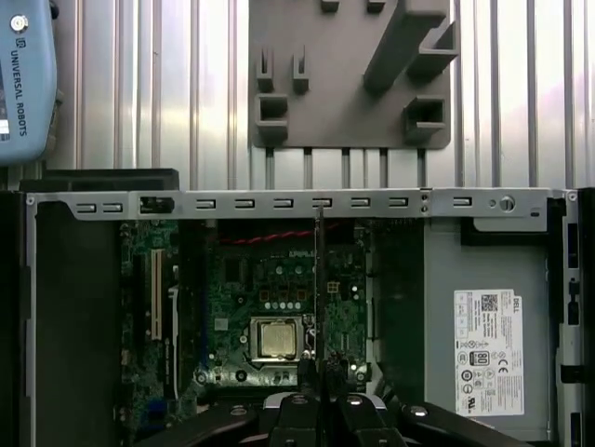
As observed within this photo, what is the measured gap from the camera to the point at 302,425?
10.0cm

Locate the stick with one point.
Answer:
[318,280]

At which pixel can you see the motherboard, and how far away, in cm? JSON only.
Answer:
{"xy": [252, 280], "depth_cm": 36.3}

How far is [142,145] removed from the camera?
1.248 feet

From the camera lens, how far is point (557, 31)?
38.8cm

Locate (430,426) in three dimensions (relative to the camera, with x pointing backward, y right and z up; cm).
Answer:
(-10.4, 3.8, -5.7)

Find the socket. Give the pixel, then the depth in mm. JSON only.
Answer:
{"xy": [277, 338], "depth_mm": 361}

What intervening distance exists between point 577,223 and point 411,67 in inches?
8.79

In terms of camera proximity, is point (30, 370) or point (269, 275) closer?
point (30, 370)

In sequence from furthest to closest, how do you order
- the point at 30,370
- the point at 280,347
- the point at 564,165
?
the point at 564,165 > the point at 280,347 > the point at 30,370

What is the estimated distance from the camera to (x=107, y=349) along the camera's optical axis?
0.340m

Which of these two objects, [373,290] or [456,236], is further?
[373,290]

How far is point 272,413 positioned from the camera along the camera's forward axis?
0.376ft

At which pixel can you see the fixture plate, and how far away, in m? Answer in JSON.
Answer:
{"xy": [344, 84], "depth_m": 0.378}

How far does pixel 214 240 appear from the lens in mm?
367

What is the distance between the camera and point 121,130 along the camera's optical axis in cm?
38.1

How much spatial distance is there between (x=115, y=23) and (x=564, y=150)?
1.613ft

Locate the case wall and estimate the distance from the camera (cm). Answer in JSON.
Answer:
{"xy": [233, 201], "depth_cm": 21.0}

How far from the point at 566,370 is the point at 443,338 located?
0.239ft

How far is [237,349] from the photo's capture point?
366mm

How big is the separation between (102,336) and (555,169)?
0.481m

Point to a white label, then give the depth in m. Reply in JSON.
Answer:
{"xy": [488, 349], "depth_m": 0.226}

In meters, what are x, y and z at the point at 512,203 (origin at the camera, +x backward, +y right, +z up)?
(-0.214, 0.127, 0.015)
